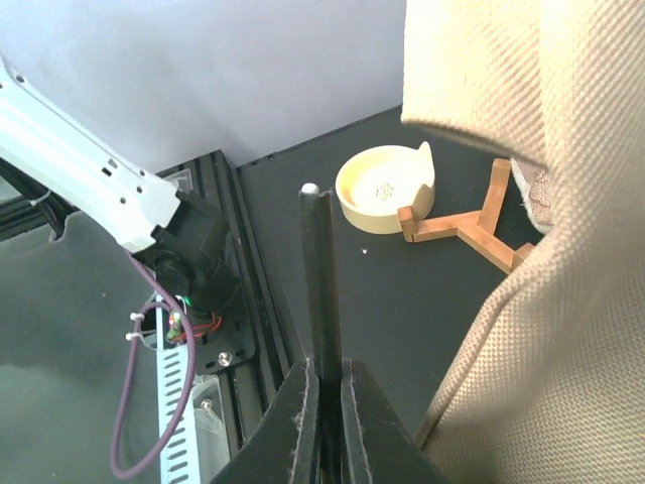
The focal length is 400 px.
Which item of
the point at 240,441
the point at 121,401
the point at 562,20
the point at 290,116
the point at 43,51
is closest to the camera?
the point at 562,20

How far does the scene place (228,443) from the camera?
0.380m

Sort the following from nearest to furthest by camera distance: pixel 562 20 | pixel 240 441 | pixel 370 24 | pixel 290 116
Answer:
1. pixel 562 20
2. pixel 240 441
3. pixel 370 24
4. pixel 290 116

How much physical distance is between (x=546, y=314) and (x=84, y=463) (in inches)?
18.96

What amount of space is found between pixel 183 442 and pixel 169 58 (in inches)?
19.92

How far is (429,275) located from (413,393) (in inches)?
5.28

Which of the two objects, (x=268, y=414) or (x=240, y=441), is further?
(x=240, y=441)

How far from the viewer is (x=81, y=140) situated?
1.033 ft

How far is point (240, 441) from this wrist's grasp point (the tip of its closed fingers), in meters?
0.338

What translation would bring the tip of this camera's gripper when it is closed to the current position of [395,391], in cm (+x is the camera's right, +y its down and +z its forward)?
(7.1, 10.8, 27.9)

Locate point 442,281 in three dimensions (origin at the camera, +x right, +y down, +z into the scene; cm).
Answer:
(13.8, 4.3, 43.7)

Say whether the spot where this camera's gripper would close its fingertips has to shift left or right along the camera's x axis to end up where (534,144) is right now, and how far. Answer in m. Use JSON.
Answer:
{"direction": "right", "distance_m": 0.031}

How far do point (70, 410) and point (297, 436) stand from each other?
0.494m

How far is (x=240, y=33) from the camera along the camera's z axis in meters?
0.572

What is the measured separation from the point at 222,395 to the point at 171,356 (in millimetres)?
87

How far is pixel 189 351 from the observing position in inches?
15.09

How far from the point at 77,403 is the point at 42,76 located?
0.438 m

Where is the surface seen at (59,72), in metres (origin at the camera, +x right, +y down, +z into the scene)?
(-0.359, -0.238, 0.542)

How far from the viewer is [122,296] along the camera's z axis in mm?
529

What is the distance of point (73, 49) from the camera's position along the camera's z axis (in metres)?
0.527

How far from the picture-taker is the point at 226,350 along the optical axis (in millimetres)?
434

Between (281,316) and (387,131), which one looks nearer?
(281,316)

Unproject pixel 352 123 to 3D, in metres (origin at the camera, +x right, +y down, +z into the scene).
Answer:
(0.057, -0.202, 0.664)

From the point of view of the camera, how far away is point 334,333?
7.9 cm

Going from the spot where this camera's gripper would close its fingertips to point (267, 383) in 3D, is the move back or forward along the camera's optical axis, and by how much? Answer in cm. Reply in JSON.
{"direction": "forward", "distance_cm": 31.3}

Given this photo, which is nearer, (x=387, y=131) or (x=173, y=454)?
(x=173, y=454)

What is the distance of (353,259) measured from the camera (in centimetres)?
48.4
